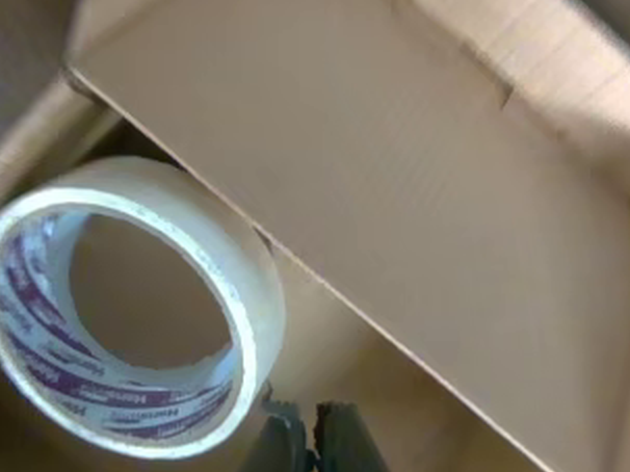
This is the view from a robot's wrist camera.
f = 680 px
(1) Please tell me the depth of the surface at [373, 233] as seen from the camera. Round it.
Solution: About 20 cm
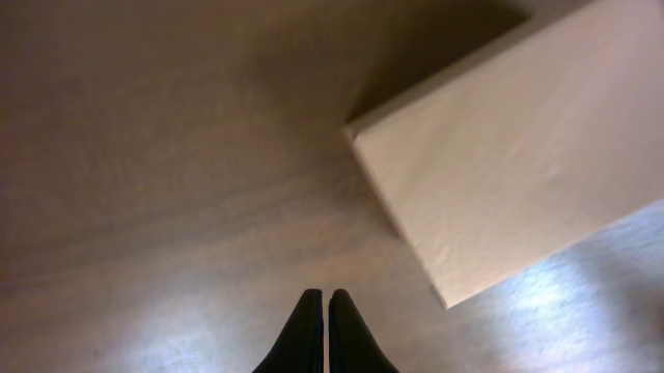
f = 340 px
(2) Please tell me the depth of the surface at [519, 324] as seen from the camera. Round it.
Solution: About 36 cm
